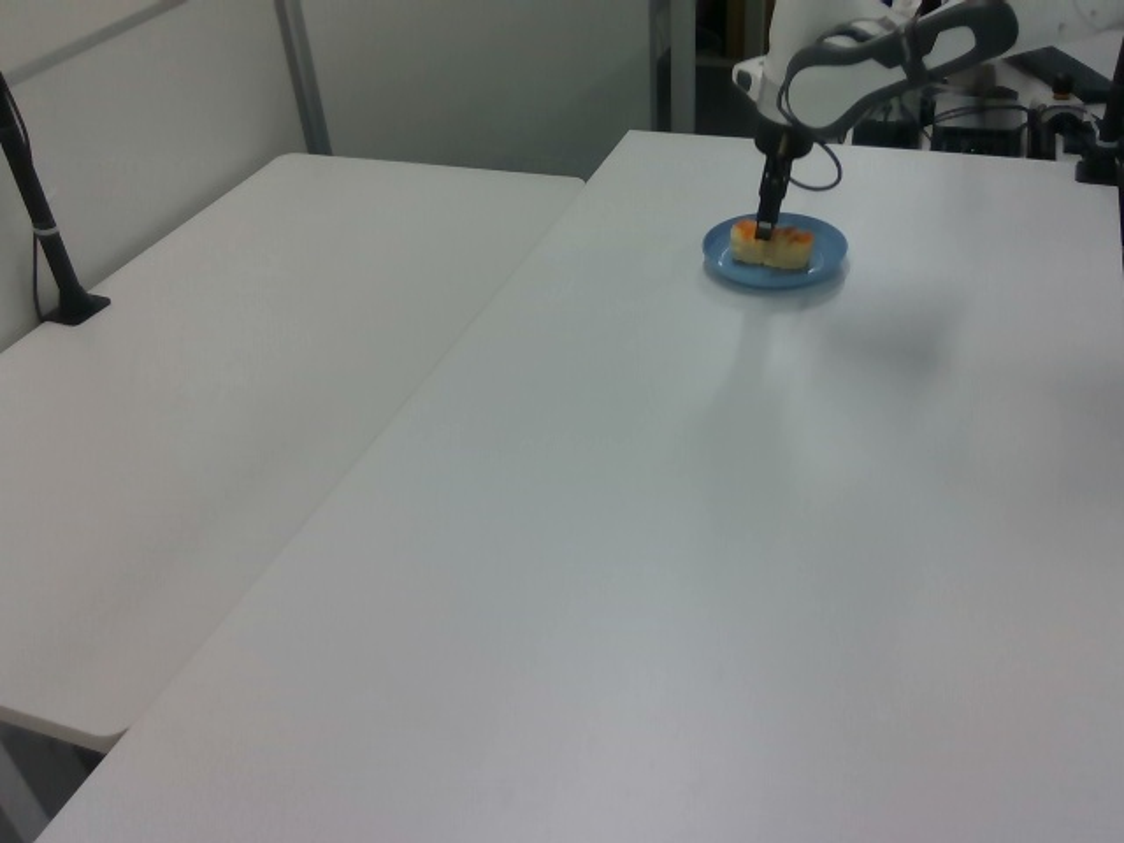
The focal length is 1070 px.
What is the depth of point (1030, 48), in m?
1.039
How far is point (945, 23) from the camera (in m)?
1.039
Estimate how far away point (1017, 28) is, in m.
1.016
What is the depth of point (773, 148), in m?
1.339
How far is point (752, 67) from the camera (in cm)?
132.7
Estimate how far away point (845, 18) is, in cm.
119.5
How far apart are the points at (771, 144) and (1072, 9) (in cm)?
40.6
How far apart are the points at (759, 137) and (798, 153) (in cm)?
5.2
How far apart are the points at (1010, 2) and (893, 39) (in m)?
0.113
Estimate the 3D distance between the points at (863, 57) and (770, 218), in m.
0.298
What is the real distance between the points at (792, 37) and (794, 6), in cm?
3.5
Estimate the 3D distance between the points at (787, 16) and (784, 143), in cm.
16.3
